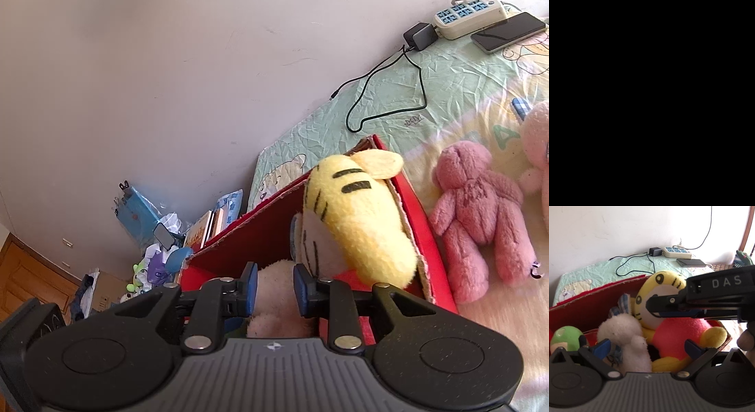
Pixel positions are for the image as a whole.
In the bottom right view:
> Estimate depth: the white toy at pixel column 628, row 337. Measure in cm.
14.9 cm or so.
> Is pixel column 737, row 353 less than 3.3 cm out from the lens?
No.
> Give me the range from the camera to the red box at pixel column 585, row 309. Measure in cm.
About 20.2 cm from the camera.
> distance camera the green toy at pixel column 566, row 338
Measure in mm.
The depth is 136 mm.
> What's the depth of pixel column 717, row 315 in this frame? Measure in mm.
Approximately 131 mm.
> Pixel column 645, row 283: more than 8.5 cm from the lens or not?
Yes.
